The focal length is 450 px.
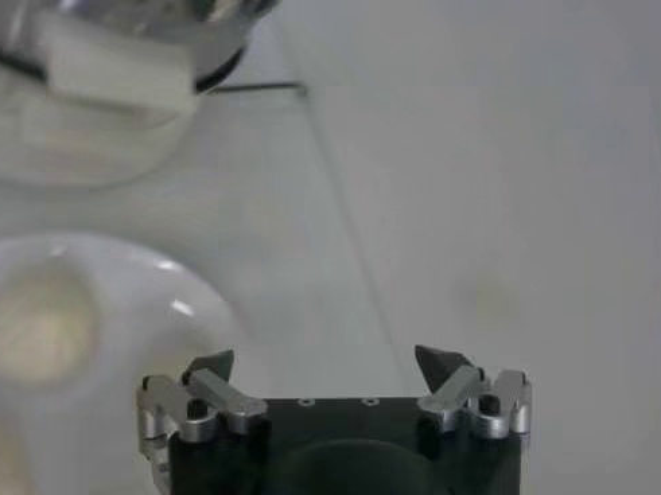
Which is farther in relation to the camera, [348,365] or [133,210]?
[348,365]

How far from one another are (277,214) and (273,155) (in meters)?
0.091

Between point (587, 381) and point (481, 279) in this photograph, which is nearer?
point (587, 381)

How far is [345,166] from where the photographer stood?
61.1cm

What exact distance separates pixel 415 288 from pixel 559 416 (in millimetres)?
201

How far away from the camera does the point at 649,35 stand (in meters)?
0.376

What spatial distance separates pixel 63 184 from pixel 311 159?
1.086 feet

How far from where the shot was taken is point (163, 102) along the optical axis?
259mm

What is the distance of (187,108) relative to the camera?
0.888 feet

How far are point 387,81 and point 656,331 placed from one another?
1.258 feet

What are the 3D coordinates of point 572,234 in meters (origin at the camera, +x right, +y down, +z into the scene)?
(0.228, -0.012, 0.429)

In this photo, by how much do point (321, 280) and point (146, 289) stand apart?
22.2 centimetres

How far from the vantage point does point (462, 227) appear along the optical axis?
1.652 ft

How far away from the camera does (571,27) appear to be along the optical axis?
1.355ft

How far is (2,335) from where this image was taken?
1.021 ft

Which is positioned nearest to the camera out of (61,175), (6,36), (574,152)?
(6,36)

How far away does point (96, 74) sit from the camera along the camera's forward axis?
9.14 inches

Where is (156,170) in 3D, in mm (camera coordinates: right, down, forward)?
(-186, -83, 467)

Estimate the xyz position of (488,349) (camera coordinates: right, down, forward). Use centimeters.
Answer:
(17.4, 11.3, 49.7)

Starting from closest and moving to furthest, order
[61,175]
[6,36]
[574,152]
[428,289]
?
[6,36]
[61,175]
[574,152]
[428,289]

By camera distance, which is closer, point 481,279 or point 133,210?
point 133,210

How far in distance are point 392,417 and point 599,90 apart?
38.4 centimetres

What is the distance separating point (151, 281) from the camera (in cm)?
39.1
